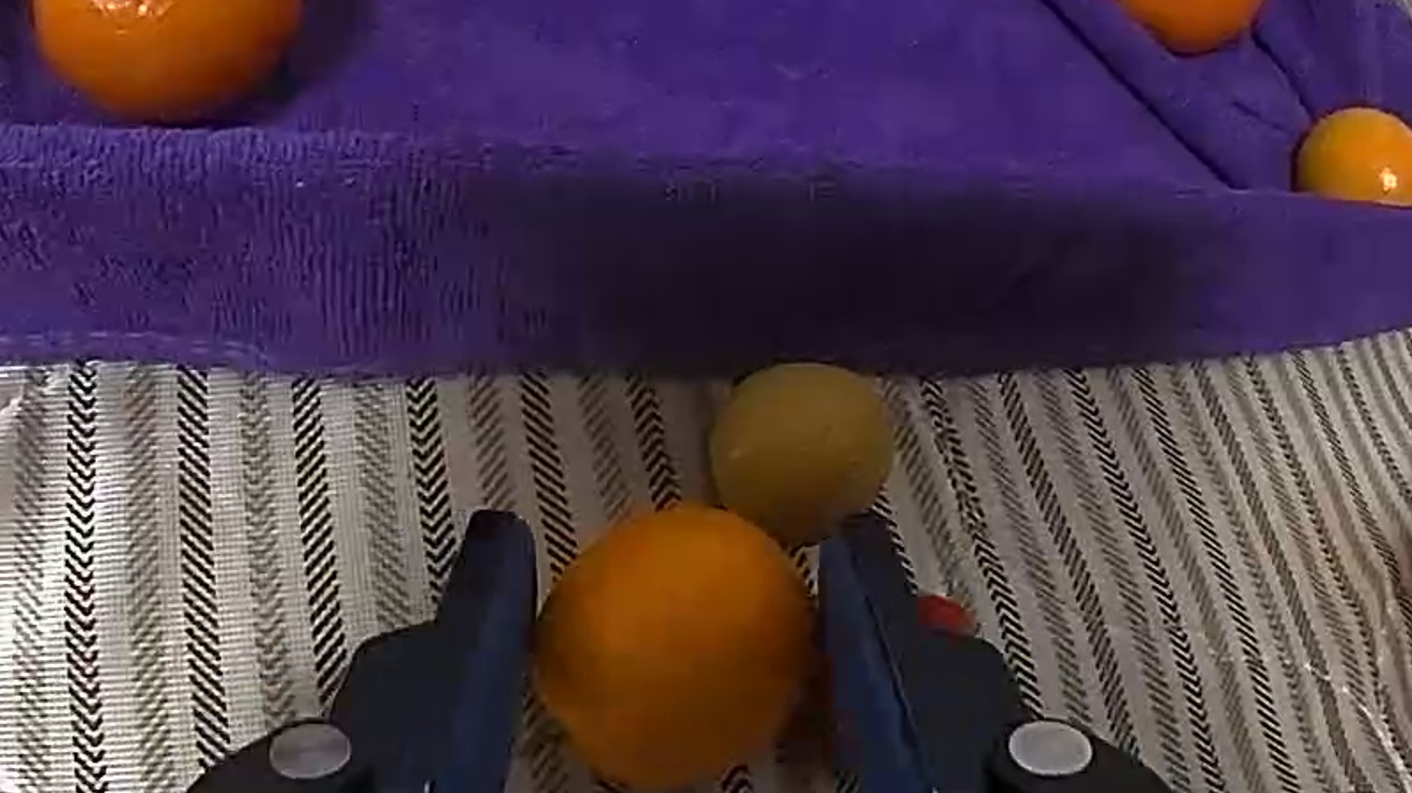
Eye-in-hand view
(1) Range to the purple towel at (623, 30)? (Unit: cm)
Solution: 18.7 cm or so.
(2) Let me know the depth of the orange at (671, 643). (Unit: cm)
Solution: The camera is 10.9 cm from the orange at (671, 643).
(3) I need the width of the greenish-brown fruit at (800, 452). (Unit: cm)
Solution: Roughly 2.4 cm.
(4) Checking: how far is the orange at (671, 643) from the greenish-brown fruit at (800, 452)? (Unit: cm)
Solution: My estimate is 3.5 cm.
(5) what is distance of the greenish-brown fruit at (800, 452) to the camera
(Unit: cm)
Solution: It's 13.5 cm away.
